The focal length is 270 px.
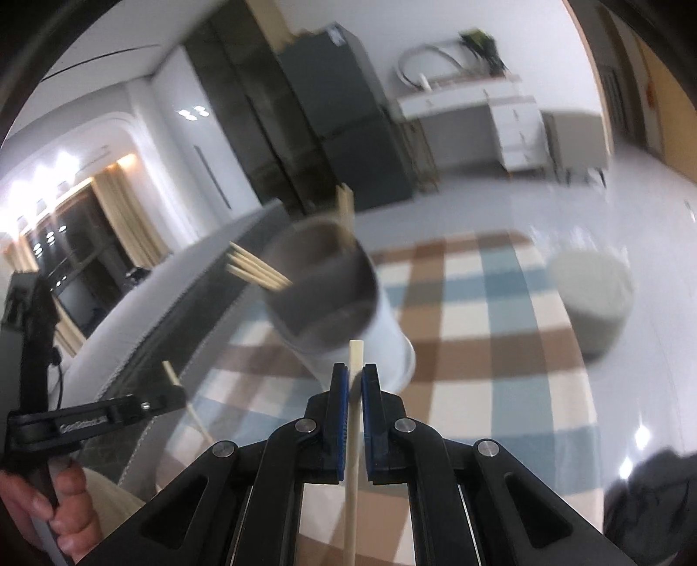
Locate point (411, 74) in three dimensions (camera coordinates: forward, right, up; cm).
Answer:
(143.7, 41.8, 170.5)

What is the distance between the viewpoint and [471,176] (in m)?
1.736

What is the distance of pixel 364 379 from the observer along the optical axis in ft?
0.360

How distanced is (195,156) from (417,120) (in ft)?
6.767

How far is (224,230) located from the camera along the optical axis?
4.090ft

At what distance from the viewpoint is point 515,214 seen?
1.156 meters

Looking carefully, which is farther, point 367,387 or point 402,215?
point 402,215

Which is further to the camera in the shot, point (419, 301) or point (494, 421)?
point (419, 301)

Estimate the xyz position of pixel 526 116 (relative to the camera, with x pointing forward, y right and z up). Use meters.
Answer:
(1.120, 1.075, 1.173)

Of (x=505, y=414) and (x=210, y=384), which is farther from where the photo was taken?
(x=210, y=384)

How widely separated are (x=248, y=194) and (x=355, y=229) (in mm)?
1190

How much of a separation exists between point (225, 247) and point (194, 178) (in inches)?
80.87

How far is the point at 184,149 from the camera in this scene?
6.469ft

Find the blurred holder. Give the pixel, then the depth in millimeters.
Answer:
[331,291], 269 millimeters

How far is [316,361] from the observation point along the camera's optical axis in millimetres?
237

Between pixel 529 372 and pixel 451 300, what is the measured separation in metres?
0.161

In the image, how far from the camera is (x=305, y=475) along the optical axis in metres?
0.066

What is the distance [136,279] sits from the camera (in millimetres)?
1659

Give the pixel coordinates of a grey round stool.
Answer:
(592, 287)
